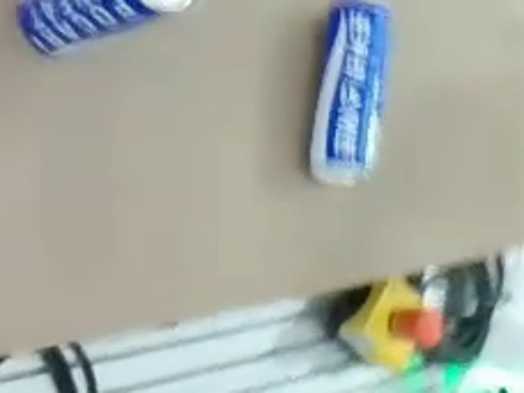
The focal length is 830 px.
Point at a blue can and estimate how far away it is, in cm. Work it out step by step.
Position in the image: (359, 31)
Endpoints: (339, 185), (364, 1)
Size in the image = sqrt((364 - 339)^2 + (185 - 1)^2) = 186 px
Physical size ≈ 14.3 cm
Depth = focal length * physical size / size in the image = 830 * 14.3 / 186 = 63.8 cm
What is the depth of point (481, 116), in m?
0.765
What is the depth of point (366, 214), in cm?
67.5
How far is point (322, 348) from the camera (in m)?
0.831
